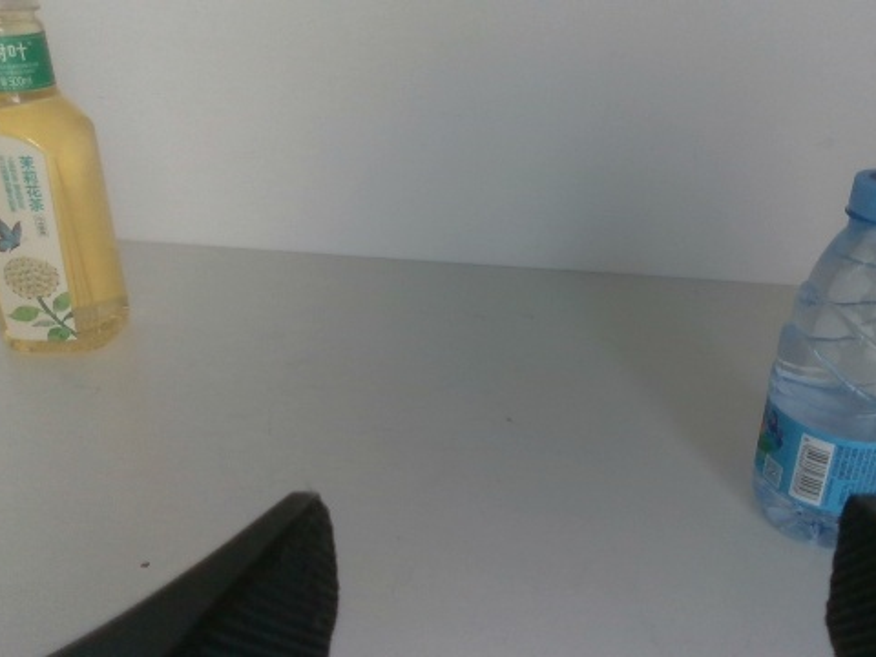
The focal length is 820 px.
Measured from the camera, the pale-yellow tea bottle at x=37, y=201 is 43.9 cm away.
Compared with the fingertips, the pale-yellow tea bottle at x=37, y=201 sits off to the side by 27.7 cm left.
